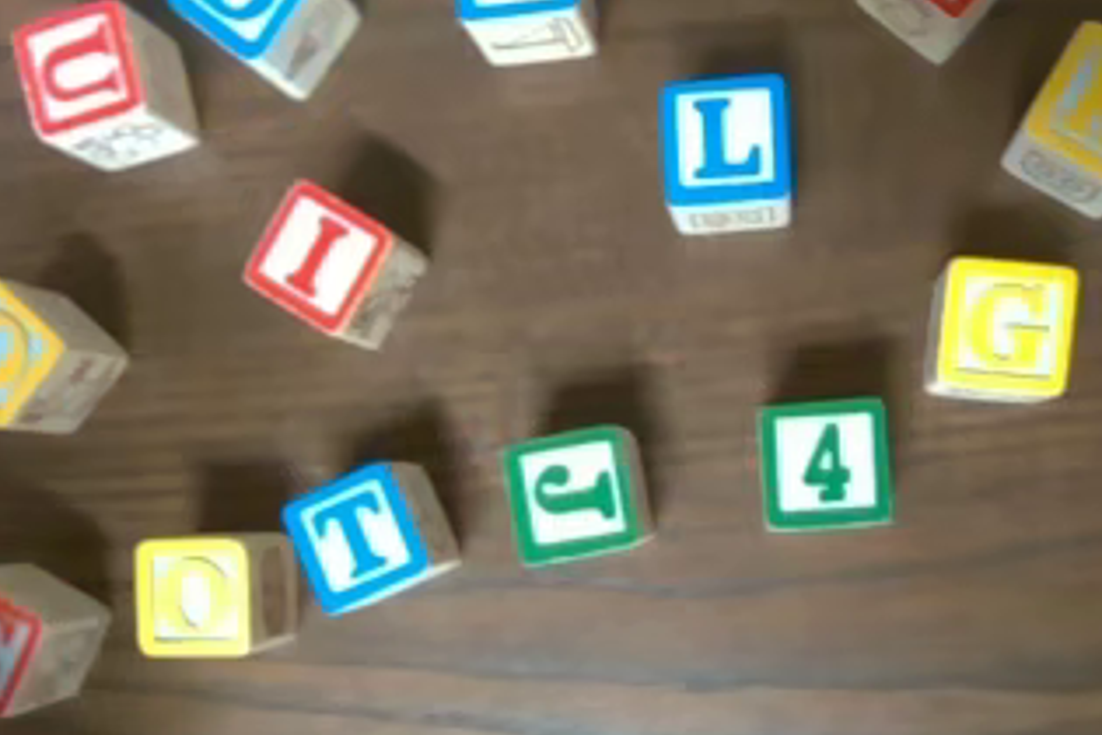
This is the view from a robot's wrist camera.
Guess how far the cube seen at <99, 61> is from the lens.
a. 28.7 centimeters
b. 59.0 centimeters

a

Could you tell me the width of the cube seen at <99, 61>?
a. 1.4 centimeters
b. 0.8 centimeters
c. 2.4 centimeters
d. 4.1 centimeters

d

What is the distance between the wooden block seen at <29, 362> and the cube seen at <99, 61>, measured point to point?
a. 3.8 centimeters
b. 7.9 centimeters
c. 34.9 centimeters
d. 16.6 centimeters

b

Let me know the depth of the wooden block seen at <29, 362>.
a. 29.1 centimeters
b. 85.3 centimeters
c. 146.0 centimeters
d. 49.9 centimeters

a

